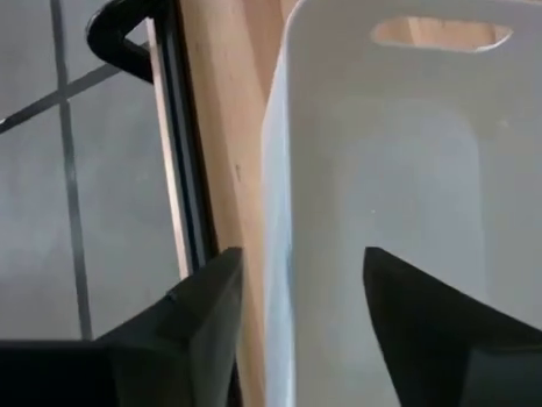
* **sideways alignment to the white basket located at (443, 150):** right by 3.3in
* **the white basket axial distance ahead of gripper:** 4.3in
* **the white basket offset above or below gripper aim (wrist camera):** up by 0.4in
